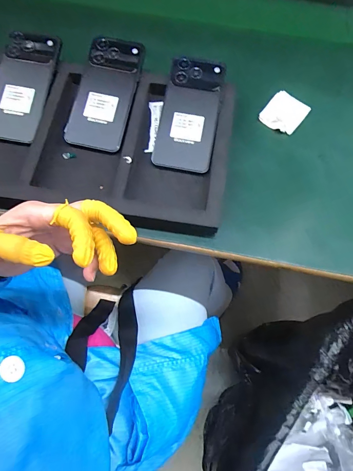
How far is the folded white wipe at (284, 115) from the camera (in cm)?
43.6
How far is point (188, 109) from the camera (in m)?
0.397
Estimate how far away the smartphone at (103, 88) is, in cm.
41.5
